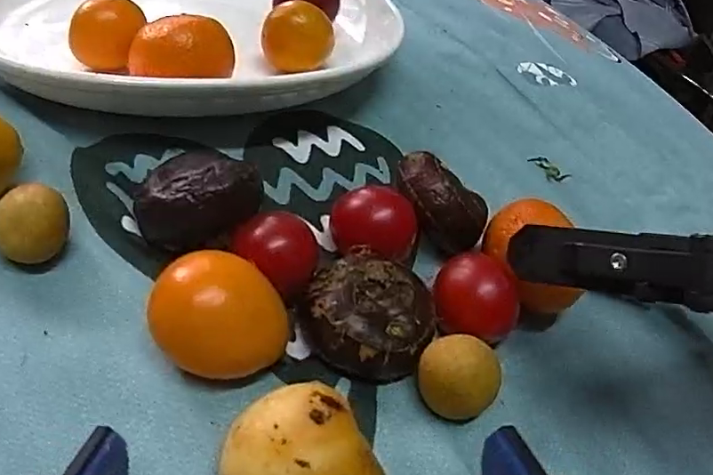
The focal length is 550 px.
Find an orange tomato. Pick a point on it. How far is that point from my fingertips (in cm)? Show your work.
Where the fingertips would meet: at (302, 428), depth: about 13.1 cm
Orange tomato: at (216, 313), depth: about 13.9 cm
Forward = object depth - fingertip depth = 13.9 - 13.1 = 0.8 cm
Right of the fingertips: about -2.2 cm
Down from the fingertips: about -2.8 cm
Total distance = sqrt(forward^2 + right^2 + down^2) = sqrt(0.8^2 + (-2.2)^2 + (-2.8)^2) = 3.6 cm
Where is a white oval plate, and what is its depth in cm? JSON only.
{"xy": [14, 12], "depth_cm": 26.5}
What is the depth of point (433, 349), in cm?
15.5
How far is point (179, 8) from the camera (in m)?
0.312
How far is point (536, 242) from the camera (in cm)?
16.5
